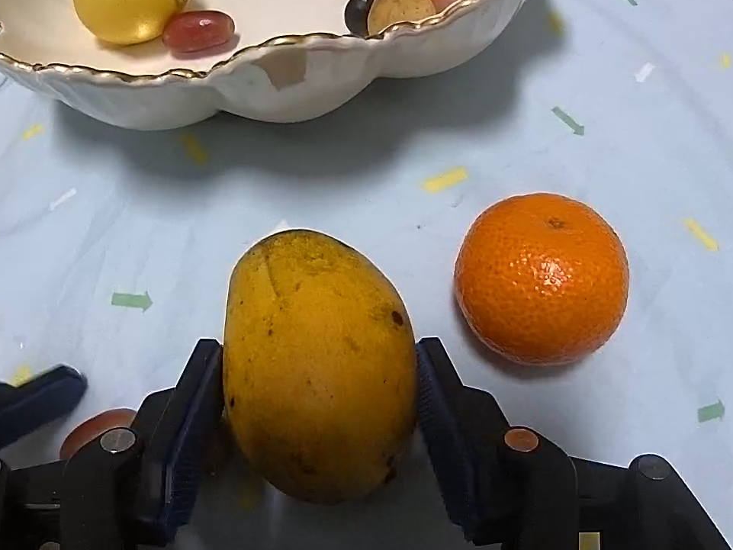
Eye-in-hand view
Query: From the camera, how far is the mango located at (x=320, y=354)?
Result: 0.100 m
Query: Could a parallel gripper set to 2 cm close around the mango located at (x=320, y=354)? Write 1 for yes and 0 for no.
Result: 0
